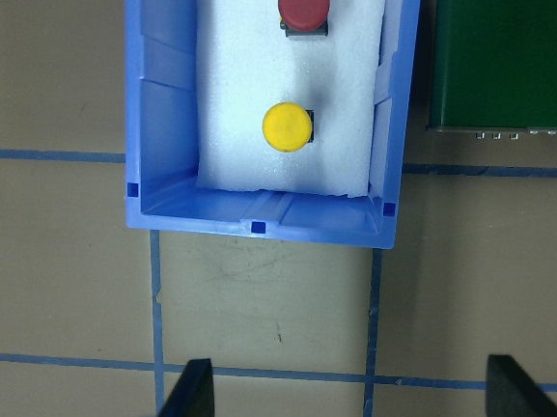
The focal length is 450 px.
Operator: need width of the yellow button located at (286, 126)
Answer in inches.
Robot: around 1.5 in
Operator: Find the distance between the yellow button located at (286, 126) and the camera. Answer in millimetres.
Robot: around 344 mm
